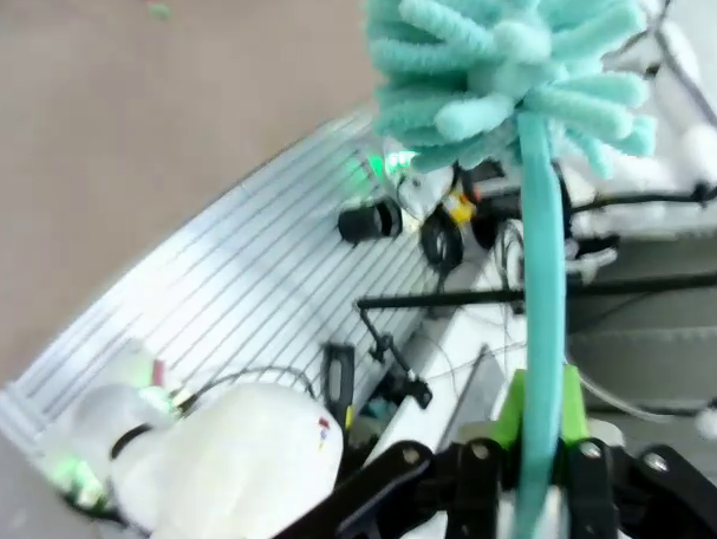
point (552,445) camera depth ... 0.099 metres
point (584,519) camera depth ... 0.067 metres
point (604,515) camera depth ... 0.067 metres
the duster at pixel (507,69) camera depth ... 0.111 metres
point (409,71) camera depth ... 0.128 metres
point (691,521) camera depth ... 0.061 metres
